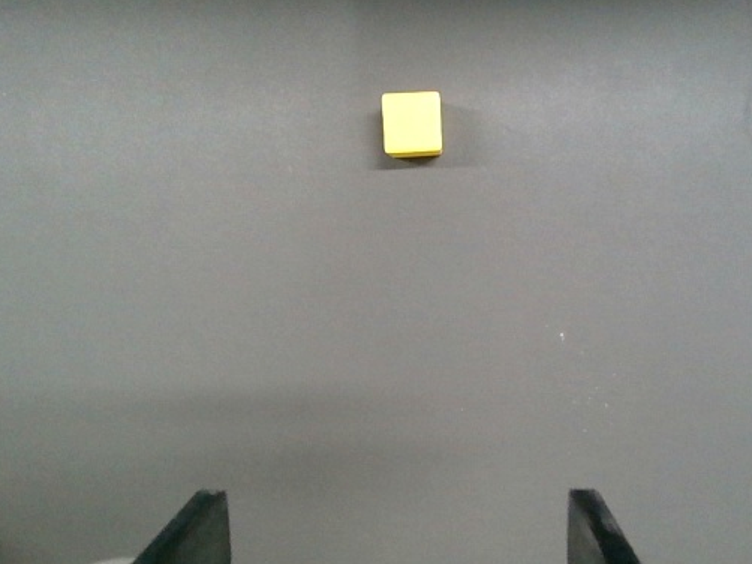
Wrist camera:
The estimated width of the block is 53 mm.
